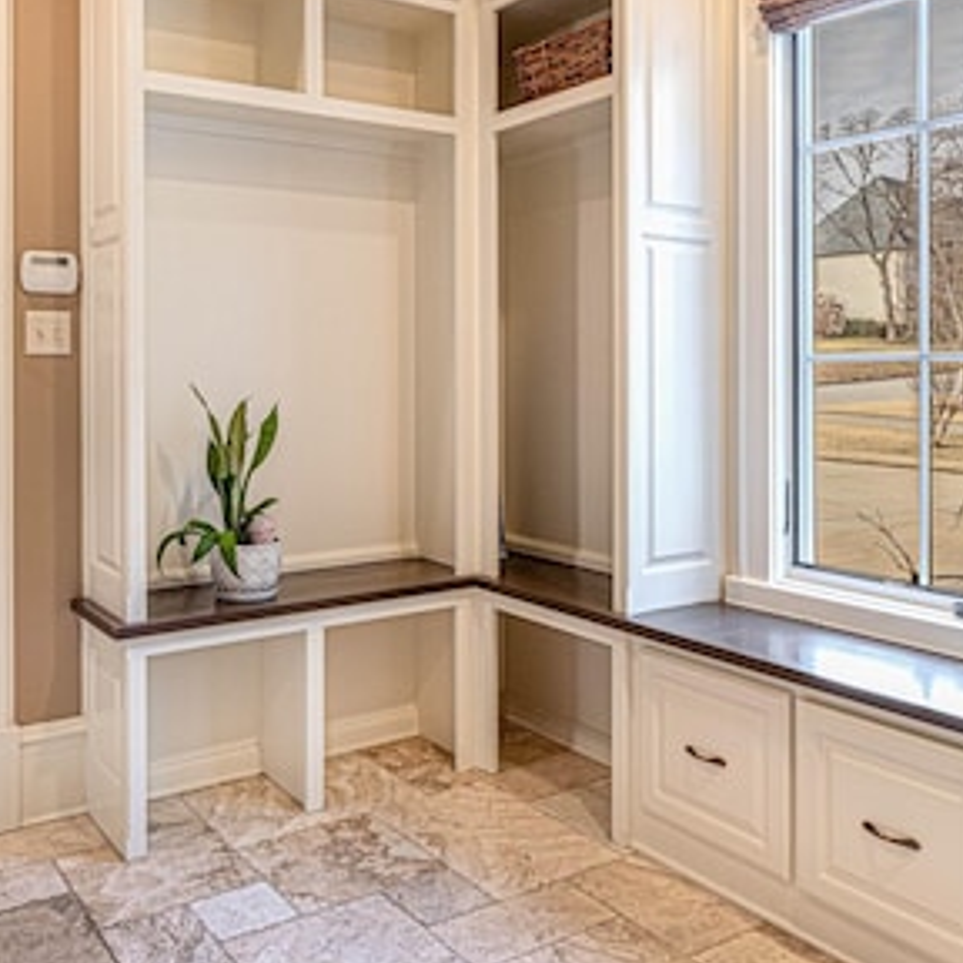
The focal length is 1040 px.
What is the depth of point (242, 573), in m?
2.766
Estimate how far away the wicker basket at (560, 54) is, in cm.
287.5
